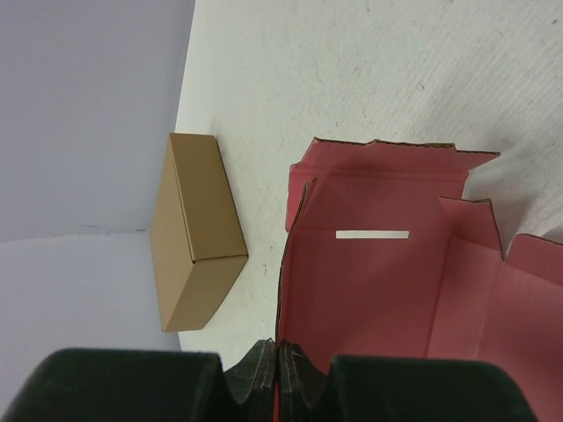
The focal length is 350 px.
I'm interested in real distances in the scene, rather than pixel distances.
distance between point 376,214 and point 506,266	0.054 m
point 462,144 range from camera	0.151 m
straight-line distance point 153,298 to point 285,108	0.686 m
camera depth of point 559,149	0.119 m
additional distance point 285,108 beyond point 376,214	0.153 m
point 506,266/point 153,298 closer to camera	point 506,266
